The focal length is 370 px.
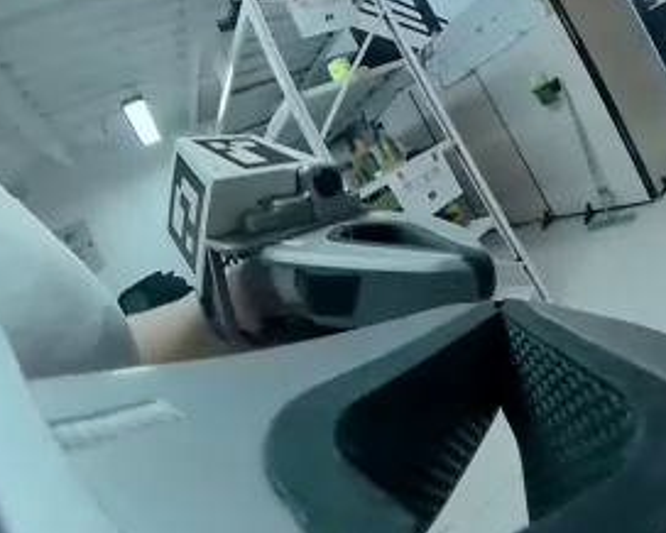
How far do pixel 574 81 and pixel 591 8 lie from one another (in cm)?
55.2

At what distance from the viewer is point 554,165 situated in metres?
2.21

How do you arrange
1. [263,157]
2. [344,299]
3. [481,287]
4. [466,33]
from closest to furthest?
[481,287]
[344,299]
[263,157]
[466,33]

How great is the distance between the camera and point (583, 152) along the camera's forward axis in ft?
6.33

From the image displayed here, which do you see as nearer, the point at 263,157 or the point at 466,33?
the point at 263,157

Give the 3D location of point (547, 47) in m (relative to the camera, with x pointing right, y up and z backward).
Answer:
(1.207, 1.279, -1.679)

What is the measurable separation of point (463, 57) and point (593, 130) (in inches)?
46.50

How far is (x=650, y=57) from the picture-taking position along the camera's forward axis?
162.0 centimetres

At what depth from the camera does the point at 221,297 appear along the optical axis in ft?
0.71

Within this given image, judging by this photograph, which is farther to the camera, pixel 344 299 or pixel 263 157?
pixel 263 157

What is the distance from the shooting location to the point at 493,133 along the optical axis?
8.429 ft

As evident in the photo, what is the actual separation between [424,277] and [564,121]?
2405mm

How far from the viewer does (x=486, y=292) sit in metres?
0.15

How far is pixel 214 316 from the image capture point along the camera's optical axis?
0.753ft

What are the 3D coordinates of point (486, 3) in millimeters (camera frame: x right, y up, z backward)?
(881, 1701, -1872)

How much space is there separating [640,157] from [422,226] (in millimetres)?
2316

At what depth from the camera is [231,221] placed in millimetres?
218

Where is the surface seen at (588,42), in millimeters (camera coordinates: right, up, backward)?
(1414, 1258, -1507)

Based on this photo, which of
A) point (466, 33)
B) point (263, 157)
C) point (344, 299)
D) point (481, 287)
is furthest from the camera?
point (466, 33)

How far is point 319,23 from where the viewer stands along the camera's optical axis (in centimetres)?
133.3

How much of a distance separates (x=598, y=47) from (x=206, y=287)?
2.41 meters

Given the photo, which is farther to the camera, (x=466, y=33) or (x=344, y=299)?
(x=466, y=33)

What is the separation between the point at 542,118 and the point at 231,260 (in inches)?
98.26
